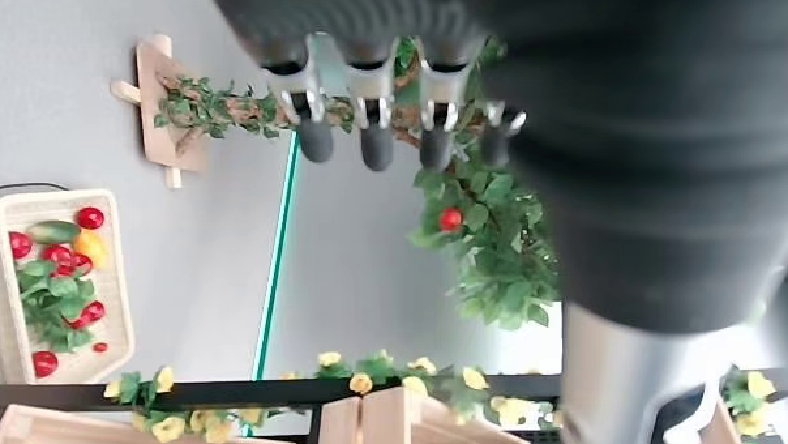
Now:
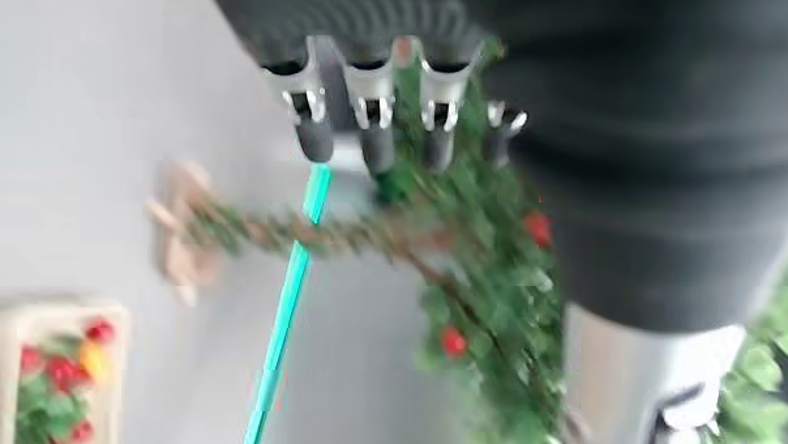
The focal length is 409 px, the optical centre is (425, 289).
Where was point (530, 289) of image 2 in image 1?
hidden
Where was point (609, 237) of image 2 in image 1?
on the gripper
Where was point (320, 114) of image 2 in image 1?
on the gripper
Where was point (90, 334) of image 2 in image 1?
[80, 219]
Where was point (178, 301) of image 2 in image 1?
[163, 183]
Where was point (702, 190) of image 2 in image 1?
on the gripper
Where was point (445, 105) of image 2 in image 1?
on the gripper
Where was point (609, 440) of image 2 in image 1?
on the gripper
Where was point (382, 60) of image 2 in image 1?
on the gripper
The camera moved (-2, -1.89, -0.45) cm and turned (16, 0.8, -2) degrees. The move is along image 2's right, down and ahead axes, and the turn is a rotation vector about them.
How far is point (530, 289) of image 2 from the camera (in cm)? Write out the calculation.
Same point in image 1: hidden, so can't triangulate
Depth by eye ~ 68.2 cm
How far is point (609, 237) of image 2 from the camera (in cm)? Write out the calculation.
Same point in image 1: it moves with the camera, so can't triangulate
Depth by eye ~ 6.3 cm
